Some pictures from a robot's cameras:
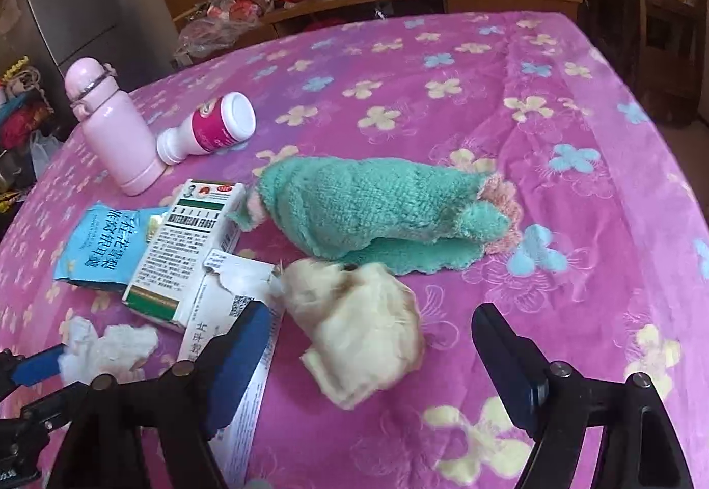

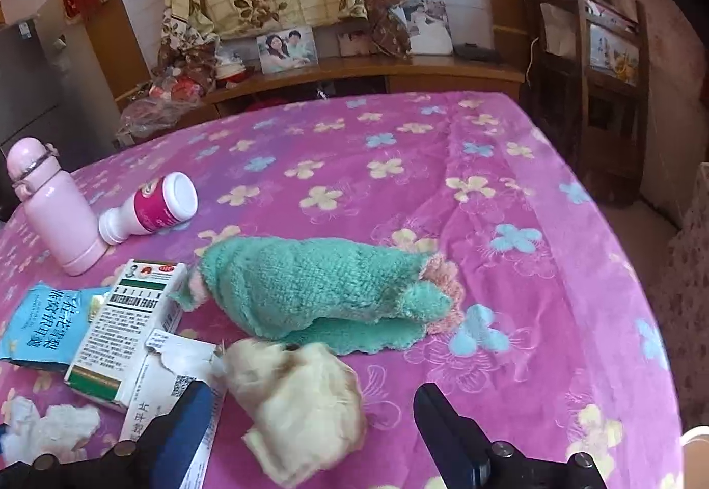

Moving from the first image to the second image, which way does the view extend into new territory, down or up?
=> up
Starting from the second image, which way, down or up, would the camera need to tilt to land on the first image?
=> down
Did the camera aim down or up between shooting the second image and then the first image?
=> down
